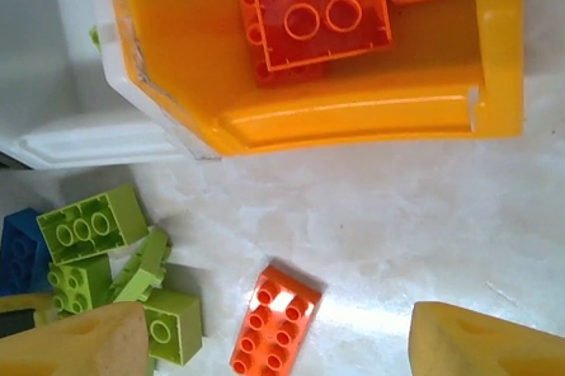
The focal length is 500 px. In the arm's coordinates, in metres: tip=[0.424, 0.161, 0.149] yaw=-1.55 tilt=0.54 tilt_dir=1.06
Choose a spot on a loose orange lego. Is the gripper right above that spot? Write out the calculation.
Loose orange lego: at (276, 328)
Spot straight below the gripper: (423, 165)
Offset right in the picture ≈ -0.067 m
Offset up in the picture ≈ -0.091 m
Picture right, in the arm's axes = (cos(yaw), sin(yaw)) = (cos(-1.55), sin(-1.55)) = (0.021, -1.000)
Picture up, in the arm's axes = (-sin(yaw), cos(yaw)) = (1.000, 0.021)
Move = offset right * picture right + offset up * picture up = -0.067 * (0.021, -1.000) + (-0.091) * (1.000, 0.021) = (-0.092, 0.065) m
Goal = tip + move = (0.424, 0.161) + (-0.092, 0.065) = (0.332, 0.226) m
Length of the move = sqrt((-0.092)^2 + 0.065^2) = 0.113 m
Lined up (within 0.02 m)? 0.113 >= 0.02, so no
